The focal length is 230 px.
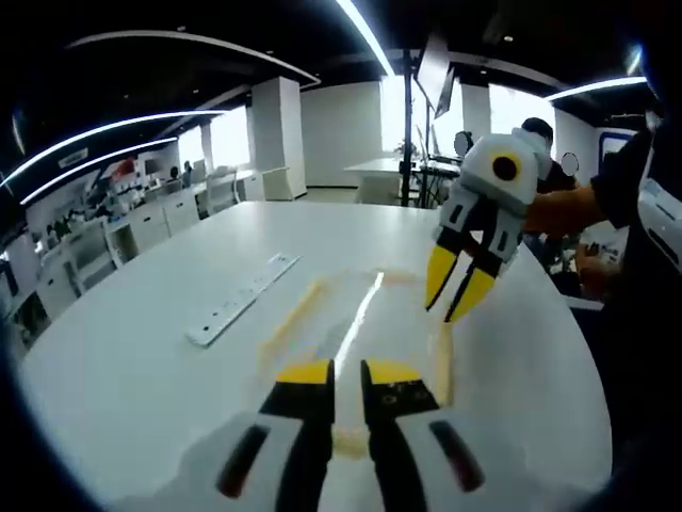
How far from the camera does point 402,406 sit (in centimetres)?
7.3

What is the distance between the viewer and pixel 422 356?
23.9 centimetres

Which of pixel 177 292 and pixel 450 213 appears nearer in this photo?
pixel 450 213

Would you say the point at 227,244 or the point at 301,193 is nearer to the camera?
the point at 227,244

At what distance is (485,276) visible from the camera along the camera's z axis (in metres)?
0.15

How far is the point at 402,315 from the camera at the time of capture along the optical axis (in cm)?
30.9

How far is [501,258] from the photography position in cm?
15.3

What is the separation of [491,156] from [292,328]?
31.0cm

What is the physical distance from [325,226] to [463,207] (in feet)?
1.62

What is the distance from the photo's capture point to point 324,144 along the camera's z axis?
476.2 centimetres

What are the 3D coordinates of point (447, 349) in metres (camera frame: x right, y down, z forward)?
(0.129, 0.118, 0.244)

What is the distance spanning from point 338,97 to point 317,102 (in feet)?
1.74

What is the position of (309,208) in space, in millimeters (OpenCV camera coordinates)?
(-134, -178, 840)

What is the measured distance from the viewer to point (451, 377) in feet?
0.68

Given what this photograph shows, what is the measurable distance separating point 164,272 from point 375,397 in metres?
0.60

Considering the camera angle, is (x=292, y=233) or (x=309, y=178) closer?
(x=292, y=233)

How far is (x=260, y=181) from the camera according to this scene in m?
2.95

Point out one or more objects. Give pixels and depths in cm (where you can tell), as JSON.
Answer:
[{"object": "white table", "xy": [128, 373]}, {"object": "clear storage box", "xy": [362, 320]}, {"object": "white power strip", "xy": [236, 304], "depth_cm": 33.8}]
